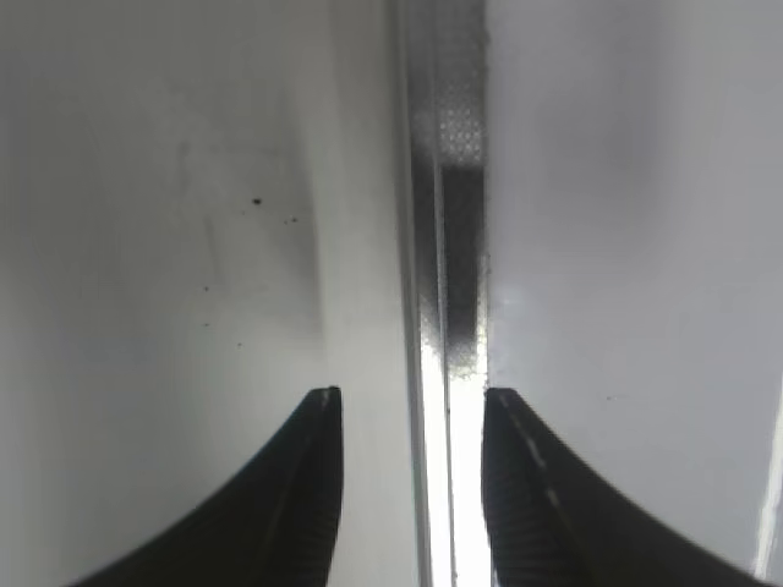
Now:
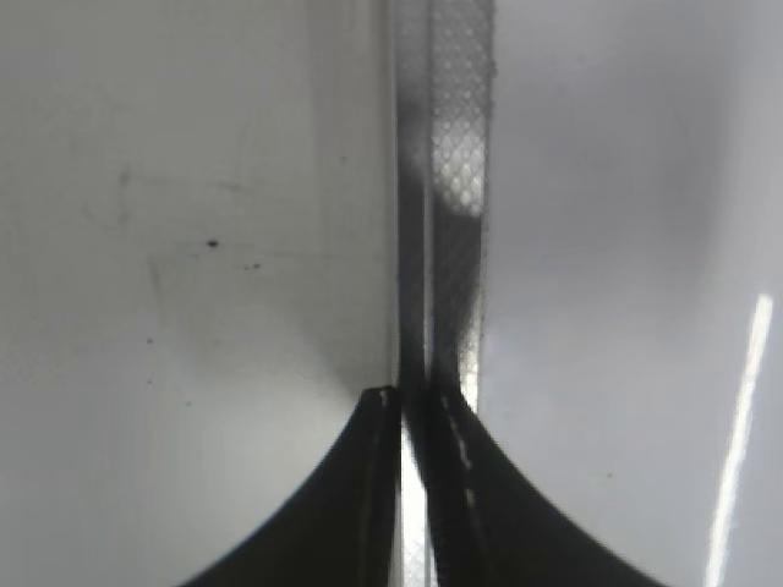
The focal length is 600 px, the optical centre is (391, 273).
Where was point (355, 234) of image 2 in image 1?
[376, 191]
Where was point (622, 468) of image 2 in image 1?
[618, 399]
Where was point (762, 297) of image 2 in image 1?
[737, 240]
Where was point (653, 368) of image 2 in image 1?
[642, 306]
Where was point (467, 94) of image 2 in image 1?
[469, 67]
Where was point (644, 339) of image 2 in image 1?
[632, 280]
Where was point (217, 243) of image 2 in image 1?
[260, 201]
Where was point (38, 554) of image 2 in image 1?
[110, 481]
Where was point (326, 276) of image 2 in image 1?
[352, 229]
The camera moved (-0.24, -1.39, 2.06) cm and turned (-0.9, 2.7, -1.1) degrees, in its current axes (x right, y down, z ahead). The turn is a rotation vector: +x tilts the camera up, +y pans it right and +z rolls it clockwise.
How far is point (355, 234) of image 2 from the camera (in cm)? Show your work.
In image 1: (376, 191)
Lens distortion: small
Corrected for the turn = (376, 191) rotated by (0.9, -2.7, 1.1) degrees = (349, 181)
Shift in y = 181 - 234 = -53 px
Pixels from centre = 181 - 273 = -92 px
Depth = (focal length * move down - pixels from centre * move ahead) / shift = (600 * (-1.39) - (-92) * 2.06) / (-53) = (-834 - (-189.52)) / (-53) = -644.48 / (-53) = 12.2 cm
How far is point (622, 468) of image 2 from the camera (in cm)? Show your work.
In image 1: (618, 399)
Lens distortion: small
Corrected for the turn = (618, 399) rotated by (0.9, -2.7, 1.1) degrees = (583, 391)
Shift in y = 391 - 468 = -77 px
Pixels from centre = 391 - 273 = 118 px
Depth = (focal length * move down - pixels from centre * move ahead) / shift = (600 * (-1.39) - 118 * 2.06) / (-77) = (-834 - 243.08) / (-77) = -1077.08 / (-77) = 14.0 cm
